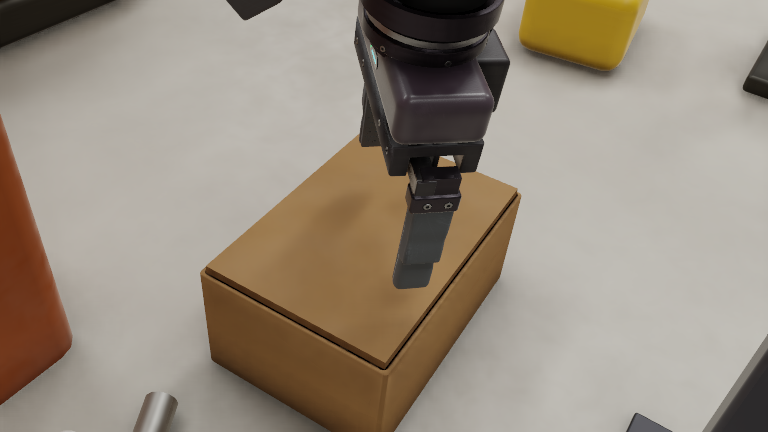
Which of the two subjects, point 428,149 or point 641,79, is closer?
point 428,149

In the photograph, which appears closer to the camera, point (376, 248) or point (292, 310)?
point (292, 310)

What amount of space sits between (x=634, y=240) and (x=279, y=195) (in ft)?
1.056

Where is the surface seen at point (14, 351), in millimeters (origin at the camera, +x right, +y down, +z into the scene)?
(-238, 87, 467)

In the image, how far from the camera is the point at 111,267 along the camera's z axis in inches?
22.66

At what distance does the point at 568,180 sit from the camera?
2.320 feet

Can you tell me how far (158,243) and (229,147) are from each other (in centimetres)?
14.3

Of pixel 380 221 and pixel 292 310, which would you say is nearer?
pixel 292 310

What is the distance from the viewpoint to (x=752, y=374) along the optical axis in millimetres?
356

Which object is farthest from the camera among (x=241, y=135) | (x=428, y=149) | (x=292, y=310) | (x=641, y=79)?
(x=641, y=79)

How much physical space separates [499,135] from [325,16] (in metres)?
0.310

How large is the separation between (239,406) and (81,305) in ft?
0.504

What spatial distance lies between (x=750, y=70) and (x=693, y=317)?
16.90 inches

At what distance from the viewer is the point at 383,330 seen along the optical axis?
1.401ft

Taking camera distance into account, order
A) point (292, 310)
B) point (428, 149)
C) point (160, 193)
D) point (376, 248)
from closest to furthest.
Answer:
point (428, 149)
point (292, 310)
point (376, 248)
point (160, 193)

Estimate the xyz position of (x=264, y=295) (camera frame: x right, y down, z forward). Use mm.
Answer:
(-73, 48, 440)

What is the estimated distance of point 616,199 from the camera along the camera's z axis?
2.266 ft

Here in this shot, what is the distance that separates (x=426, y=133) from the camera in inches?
13.47

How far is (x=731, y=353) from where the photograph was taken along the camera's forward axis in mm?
559

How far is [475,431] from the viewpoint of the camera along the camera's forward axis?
1.608 ft

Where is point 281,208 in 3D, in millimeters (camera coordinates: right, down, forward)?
(-71, -5, 501)

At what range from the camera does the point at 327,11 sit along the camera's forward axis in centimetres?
93.6

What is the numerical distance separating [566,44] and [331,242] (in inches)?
19.93
